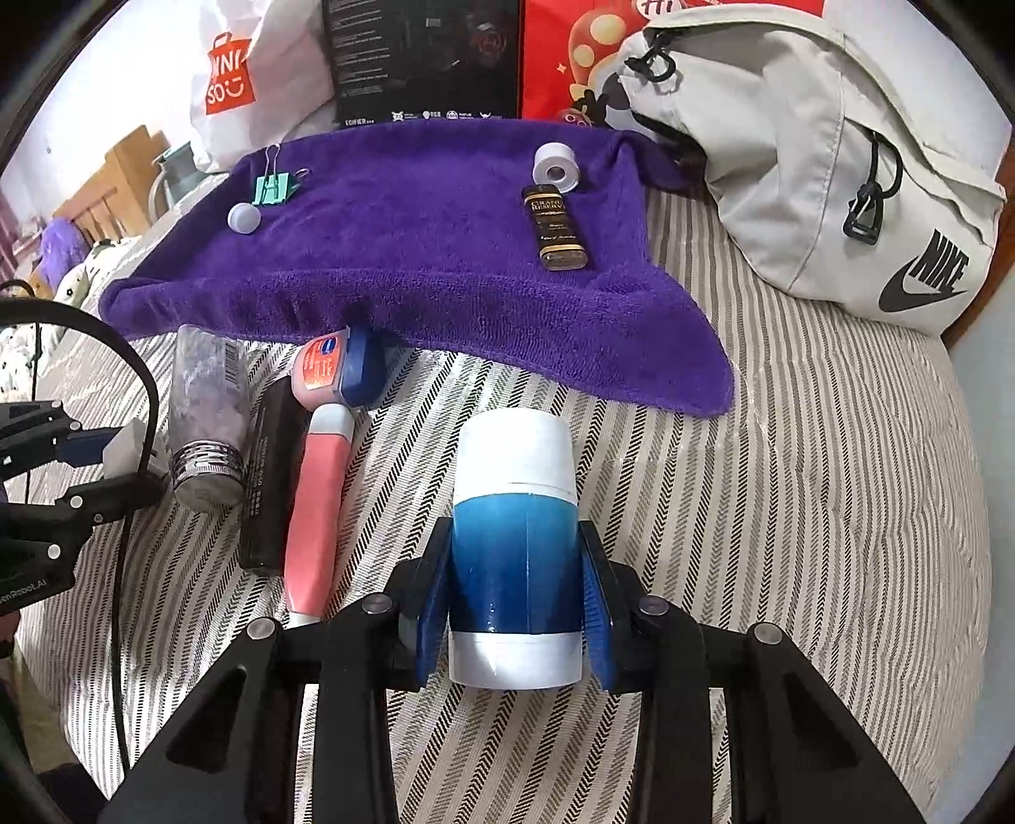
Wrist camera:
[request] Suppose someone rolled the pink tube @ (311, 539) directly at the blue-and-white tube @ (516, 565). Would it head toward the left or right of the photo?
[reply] Right
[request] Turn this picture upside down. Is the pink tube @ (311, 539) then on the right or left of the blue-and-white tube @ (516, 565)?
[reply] Right
